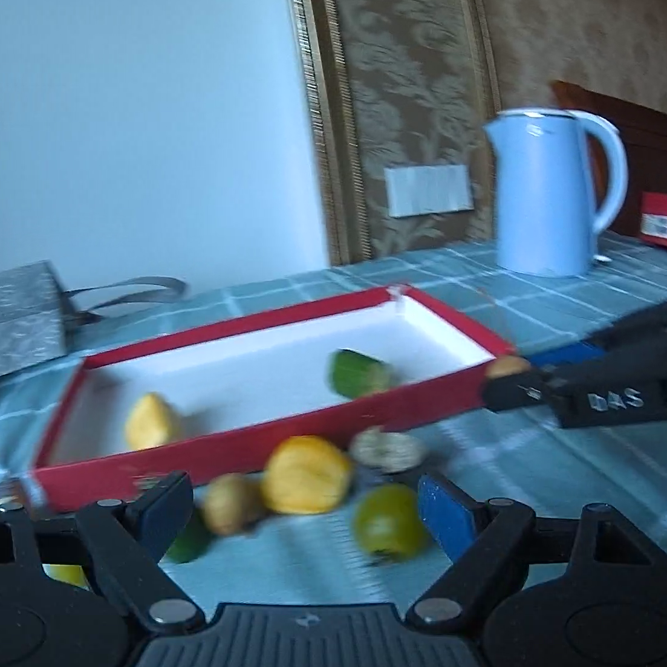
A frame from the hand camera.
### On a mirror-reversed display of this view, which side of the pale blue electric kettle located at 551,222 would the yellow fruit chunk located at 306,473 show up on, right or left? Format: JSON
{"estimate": "right"}

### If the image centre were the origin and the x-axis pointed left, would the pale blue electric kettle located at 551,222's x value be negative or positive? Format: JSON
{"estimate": "negative"}

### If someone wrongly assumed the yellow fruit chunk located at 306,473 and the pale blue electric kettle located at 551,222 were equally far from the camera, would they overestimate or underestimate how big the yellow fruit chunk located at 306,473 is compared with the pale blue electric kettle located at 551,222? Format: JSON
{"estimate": "overestimate"}

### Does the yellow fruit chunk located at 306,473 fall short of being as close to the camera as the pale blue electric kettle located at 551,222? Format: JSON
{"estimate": "no"}

